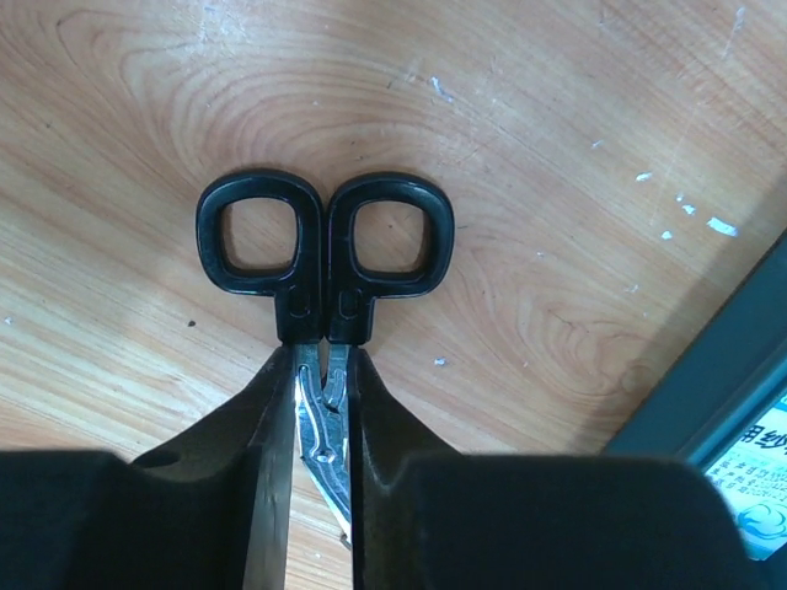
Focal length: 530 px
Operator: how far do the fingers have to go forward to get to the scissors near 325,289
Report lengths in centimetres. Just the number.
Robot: 0.8
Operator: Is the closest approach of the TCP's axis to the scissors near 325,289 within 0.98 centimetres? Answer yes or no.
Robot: No.
